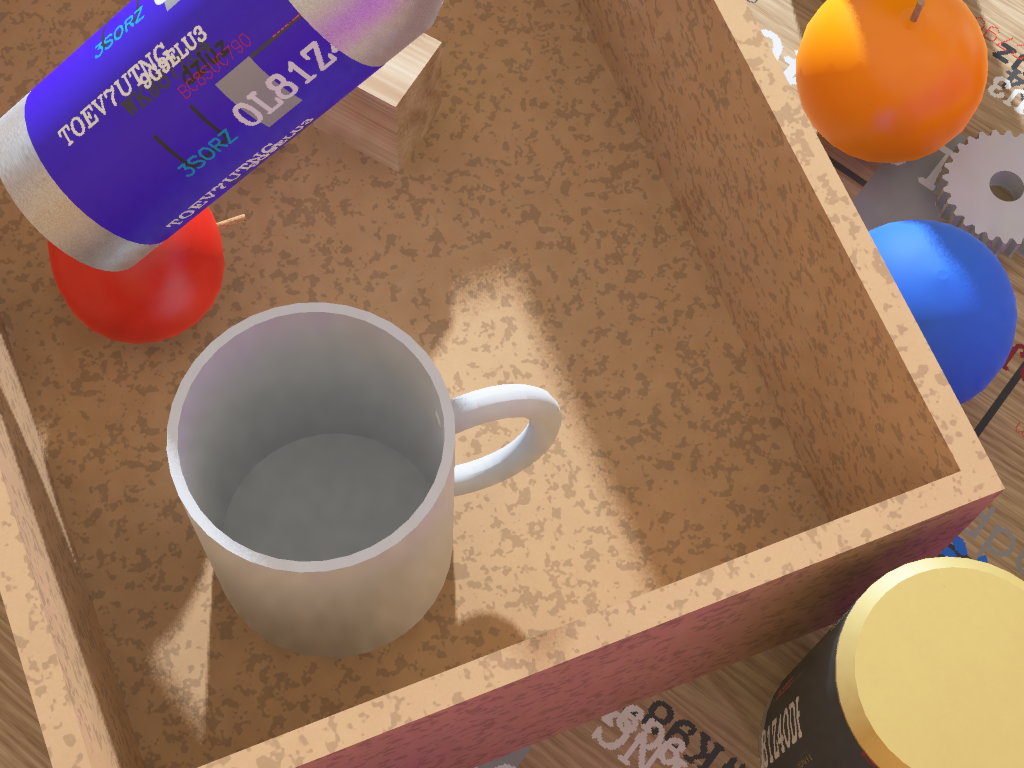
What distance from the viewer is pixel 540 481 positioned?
57.1 cm

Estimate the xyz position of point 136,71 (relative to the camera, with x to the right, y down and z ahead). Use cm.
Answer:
(-10.5, -8.7, 46.2)

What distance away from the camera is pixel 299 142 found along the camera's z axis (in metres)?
0.617

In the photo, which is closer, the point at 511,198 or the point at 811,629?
the point at 811,629

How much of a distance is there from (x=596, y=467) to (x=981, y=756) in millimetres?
188

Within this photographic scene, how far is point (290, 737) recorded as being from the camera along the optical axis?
419 millimetres

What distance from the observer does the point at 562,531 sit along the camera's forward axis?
564mm

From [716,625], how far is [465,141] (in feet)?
0.758

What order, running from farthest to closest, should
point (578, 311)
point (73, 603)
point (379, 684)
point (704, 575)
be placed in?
1. point (578, 311)
2. point (379, 684)
3. point (73, 603)
4. point (704, 575)

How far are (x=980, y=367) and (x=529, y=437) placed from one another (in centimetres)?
15.1

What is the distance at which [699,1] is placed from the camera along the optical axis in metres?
0.520

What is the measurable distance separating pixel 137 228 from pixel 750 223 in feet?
0.646

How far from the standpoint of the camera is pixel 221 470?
53.3cm

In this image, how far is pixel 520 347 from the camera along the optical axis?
0.589m

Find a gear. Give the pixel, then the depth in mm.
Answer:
(976, 196), 610 mm

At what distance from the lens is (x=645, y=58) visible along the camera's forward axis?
0.589m

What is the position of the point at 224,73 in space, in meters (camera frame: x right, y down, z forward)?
(-0.079, -0.085, 0.455)

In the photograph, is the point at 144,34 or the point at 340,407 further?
the point at 340,407
